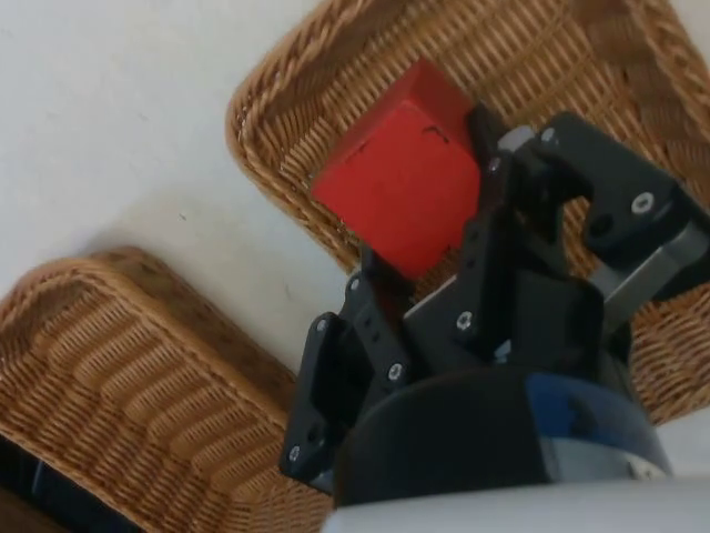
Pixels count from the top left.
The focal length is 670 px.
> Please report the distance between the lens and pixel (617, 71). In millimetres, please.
321 millimetres.
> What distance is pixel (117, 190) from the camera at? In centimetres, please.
I'd say 42.9 centimetres.
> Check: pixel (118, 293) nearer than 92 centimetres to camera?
Yes
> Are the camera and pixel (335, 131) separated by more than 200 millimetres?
Yes
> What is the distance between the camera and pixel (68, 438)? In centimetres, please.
Estimated at 52.1 centimetres.
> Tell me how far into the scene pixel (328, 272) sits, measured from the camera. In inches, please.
Around 17.4 inches.
